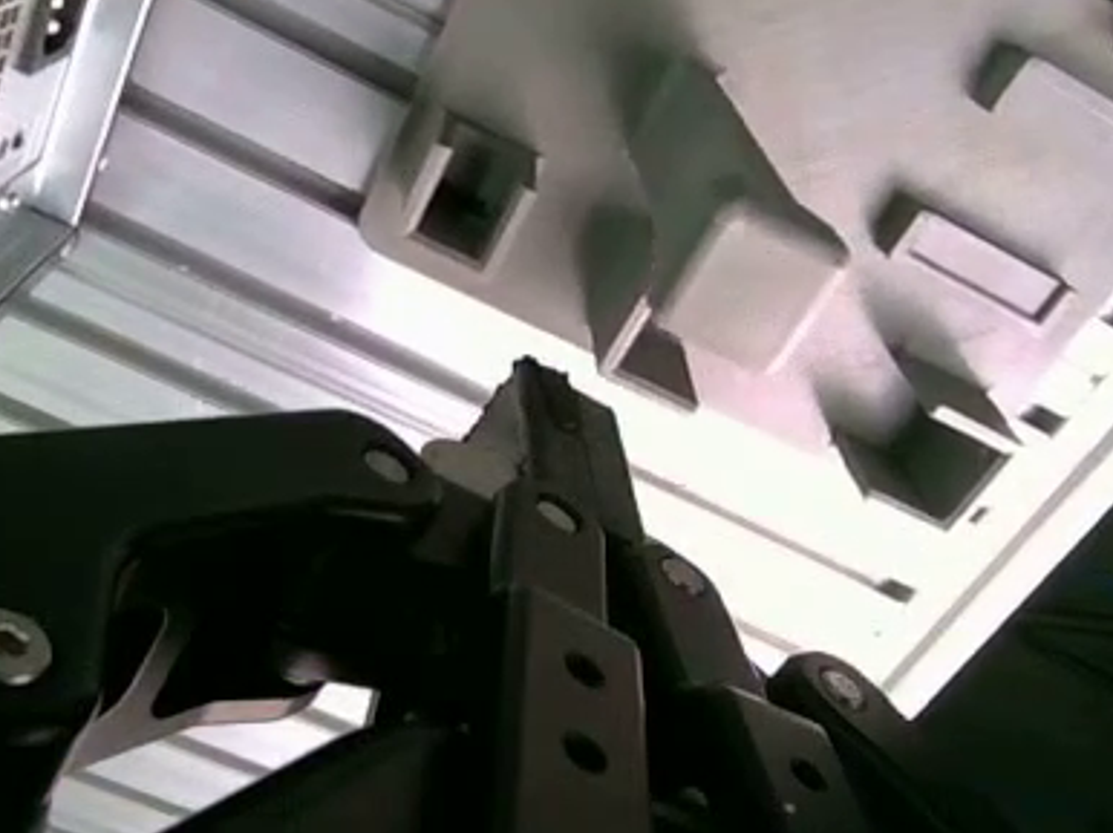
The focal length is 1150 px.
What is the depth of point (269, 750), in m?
0.47
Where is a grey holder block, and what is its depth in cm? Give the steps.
Pixel: (958, 442)
Opposite edges: (877, 500), (974, 386)
Span in pixels = sqrt((974 - 877)**2 + (500 - 386)**2) = 150 px
Actual span ~ 4.7 cm
Distance = focal length * actual span / span in pixels = 1150 * 4.7 / 150 = 36.0 cm
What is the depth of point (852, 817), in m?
0.09
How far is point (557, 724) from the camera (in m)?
0.09
